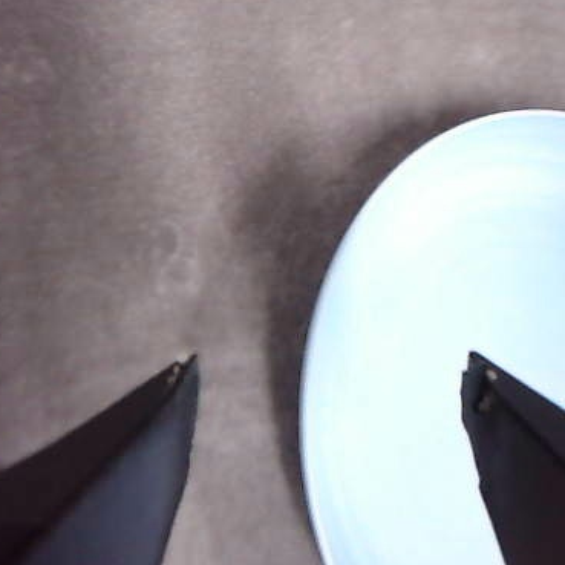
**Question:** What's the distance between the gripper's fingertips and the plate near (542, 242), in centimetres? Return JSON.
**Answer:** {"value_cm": 15.8}

